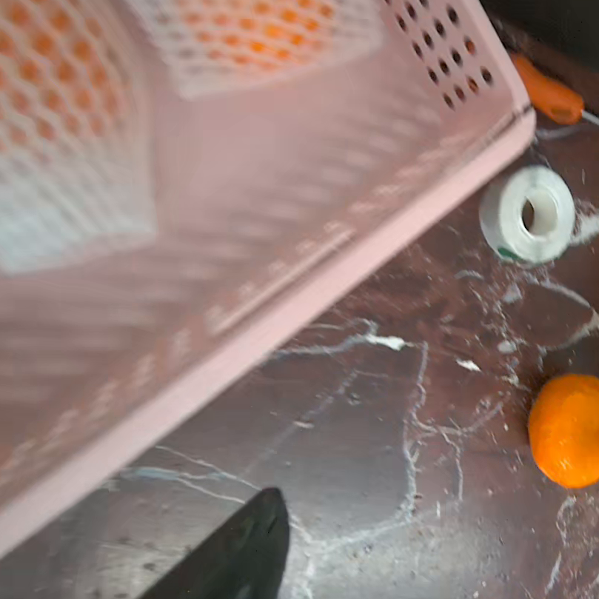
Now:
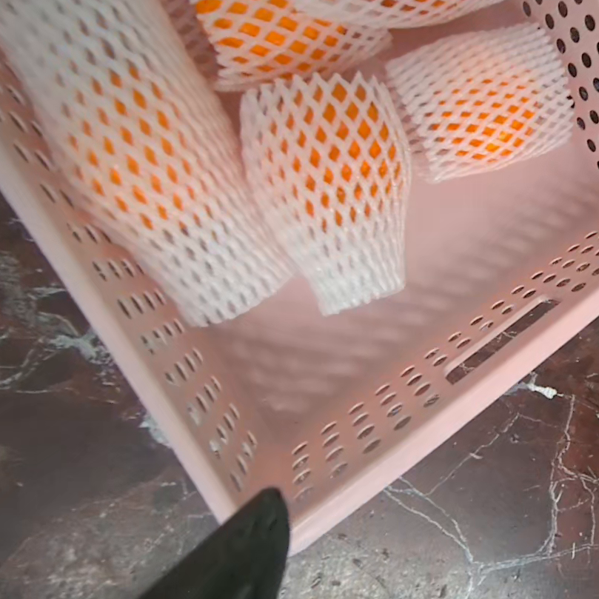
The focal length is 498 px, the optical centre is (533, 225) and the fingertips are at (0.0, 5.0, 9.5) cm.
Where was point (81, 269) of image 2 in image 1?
out of view
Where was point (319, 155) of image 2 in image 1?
out of view
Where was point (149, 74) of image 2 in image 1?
out of view
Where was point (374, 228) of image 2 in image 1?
[62, 153]
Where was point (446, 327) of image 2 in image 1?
[239, 279]
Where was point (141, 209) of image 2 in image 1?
out of view
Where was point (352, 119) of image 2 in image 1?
out of view
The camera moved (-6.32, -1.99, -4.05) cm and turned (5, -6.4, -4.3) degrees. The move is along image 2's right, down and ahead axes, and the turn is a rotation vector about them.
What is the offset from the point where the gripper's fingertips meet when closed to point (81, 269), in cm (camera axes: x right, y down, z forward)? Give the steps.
Same point in image 1: out of view, so can't triangulate
Estimated depth: about 16.3 cm
Right of the camera = (x - centre x) * depth / focal length = (81 - 533) * 16.3 / 498 = -14.8 cm
Down from the camera = (y - centre y) * depth / focal length = (269 - 225) * 16.3 / 498 = 1.4 cm
Offset = (right, down, depth) - fingertips = (-14.8, 1.4, 16.3) - (0.0, 5.0, 9.5) = (-14.8, -3.6, 6.8) cm
Between the fingers? no
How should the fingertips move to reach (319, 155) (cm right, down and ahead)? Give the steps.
Same point in image 1: out of view, so can't triangulate
Estimated depth: about 20.9 cm
Right of the camera: about -9.0 cm
Down from the camera: about -2.7 cm
Offset = (right, down, depth) - fingertips = (-9.0, -2.7, 20.9) - (0.0, 5.0, 9.5) = (-9.0, -7.7, 11.4) cm
Between the fingers? no
